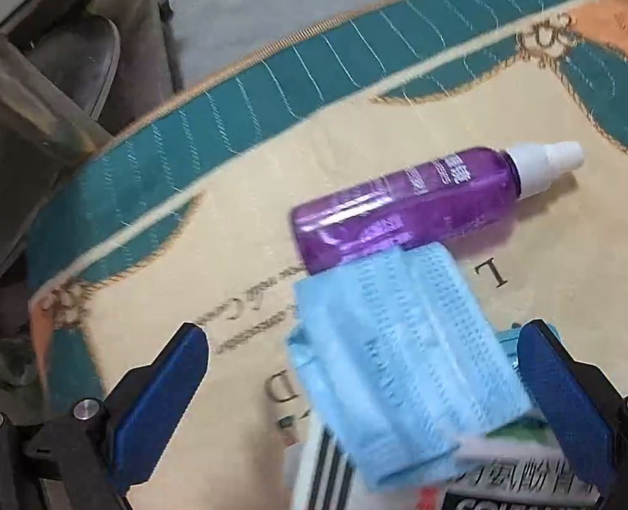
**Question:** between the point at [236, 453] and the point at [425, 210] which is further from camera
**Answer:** The point at [236, 453]

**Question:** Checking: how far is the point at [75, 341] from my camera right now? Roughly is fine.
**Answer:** Approximately 190 mm

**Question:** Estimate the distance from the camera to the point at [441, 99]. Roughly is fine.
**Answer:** Approximately 173 mm

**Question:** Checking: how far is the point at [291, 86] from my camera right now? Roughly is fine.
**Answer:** Approximately 195 mm

